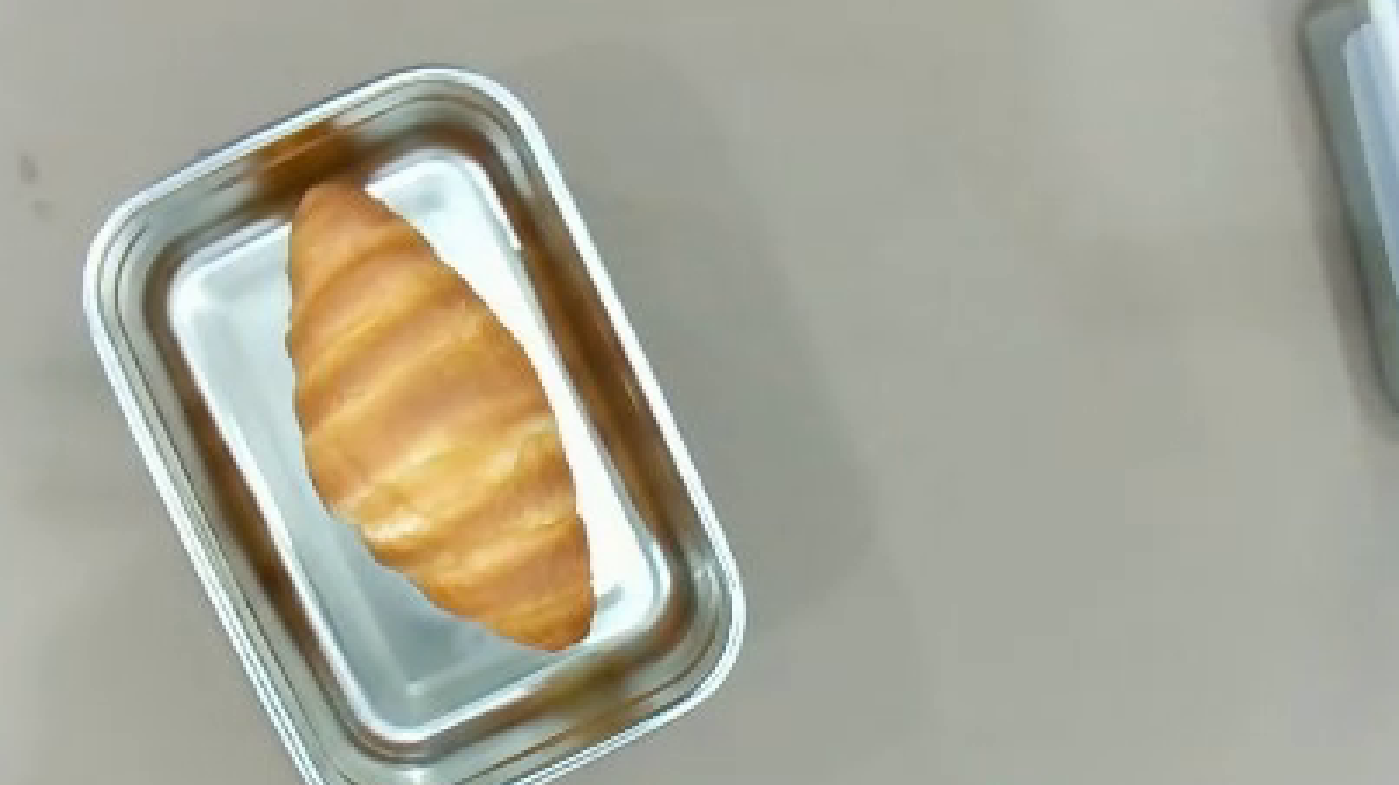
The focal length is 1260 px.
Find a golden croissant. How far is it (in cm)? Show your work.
Pixel: (425, 418)
Edges: (354, 185), (487, 627)
Apparent size = √((487 − 354)² + (627 − 185)²) = 462 px
True size ≈ 13.0 cm
Depth = focal length × true size / apparent size = 1260 × 13.0 / 462 = 35.5 cm
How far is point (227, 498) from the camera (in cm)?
36.6
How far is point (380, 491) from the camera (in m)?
0.33
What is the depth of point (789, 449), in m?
0.38
